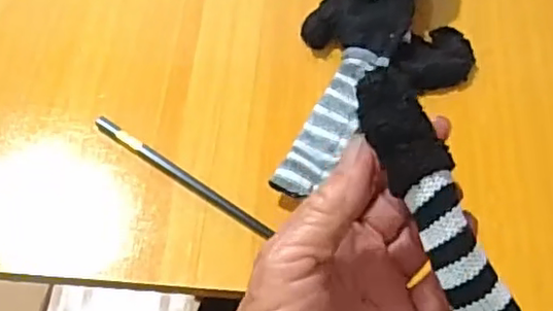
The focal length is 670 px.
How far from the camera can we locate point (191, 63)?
48.9cm

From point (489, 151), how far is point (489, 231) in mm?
58

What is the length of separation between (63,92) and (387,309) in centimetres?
28.9

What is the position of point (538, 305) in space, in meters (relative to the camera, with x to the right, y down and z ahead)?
(0.154, 0.088, 0.394)

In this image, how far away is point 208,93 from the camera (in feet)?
1.560

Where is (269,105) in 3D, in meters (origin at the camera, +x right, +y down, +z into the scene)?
(-0.005, -0.035, 0.467)

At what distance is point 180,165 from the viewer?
1.459 feet

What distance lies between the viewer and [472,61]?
0.479 m

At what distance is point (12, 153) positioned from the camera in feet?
1.458

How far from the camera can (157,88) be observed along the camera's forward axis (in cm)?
47.8

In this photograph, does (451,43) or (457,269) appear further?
(451,43)

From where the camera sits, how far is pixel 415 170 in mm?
250

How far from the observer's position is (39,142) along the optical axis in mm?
450

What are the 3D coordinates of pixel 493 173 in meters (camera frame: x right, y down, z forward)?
(0.144, 0.012, 0.438)

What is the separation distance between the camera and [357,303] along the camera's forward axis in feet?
0.964

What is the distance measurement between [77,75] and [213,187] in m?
0.137

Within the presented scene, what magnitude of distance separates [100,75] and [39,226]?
11.9 cm

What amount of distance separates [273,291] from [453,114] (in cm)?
25.5

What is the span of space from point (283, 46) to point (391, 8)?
0.276 ft
